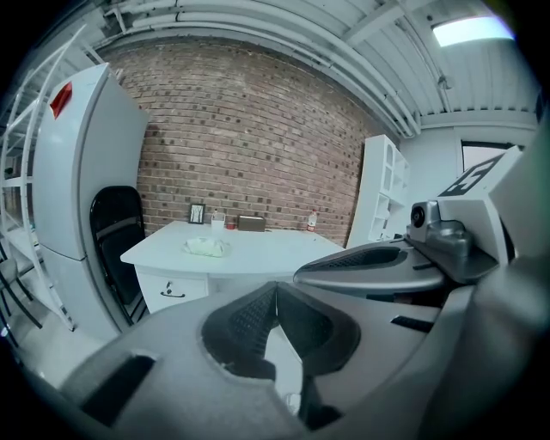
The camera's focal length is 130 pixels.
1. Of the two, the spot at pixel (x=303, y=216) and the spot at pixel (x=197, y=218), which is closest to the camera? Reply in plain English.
The spot at pixel (x=197, y=218) is nearer.
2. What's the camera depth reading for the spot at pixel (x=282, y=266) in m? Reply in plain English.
Roughly 0.537 m from the viewpoint.
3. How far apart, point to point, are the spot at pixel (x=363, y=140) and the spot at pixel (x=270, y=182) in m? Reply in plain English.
Just about 1.374 m.
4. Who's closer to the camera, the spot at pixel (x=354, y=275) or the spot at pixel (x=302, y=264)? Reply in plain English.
Going with the spot at pixel (x=354, y=275).
